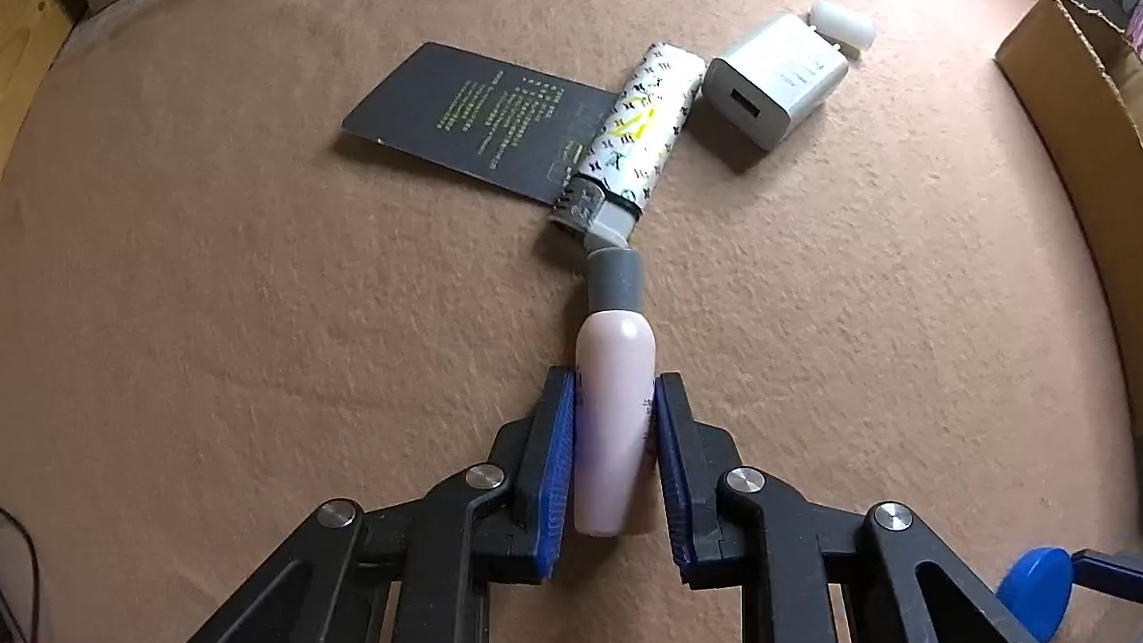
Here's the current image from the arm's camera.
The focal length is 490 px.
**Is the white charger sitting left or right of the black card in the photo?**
Right

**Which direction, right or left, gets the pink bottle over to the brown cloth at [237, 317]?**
Left

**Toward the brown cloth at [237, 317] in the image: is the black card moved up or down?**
Down

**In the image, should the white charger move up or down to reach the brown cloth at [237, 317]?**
Down

